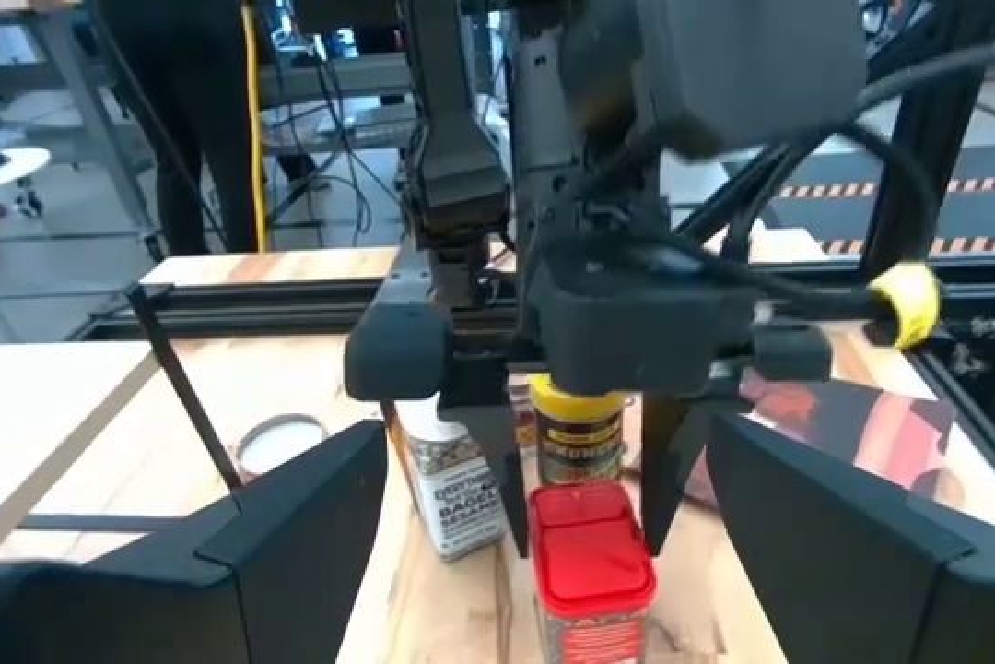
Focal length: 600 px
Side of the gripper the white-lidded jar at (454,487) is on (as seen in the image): left
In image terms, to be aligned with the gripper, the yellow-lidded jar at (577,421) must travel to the left.
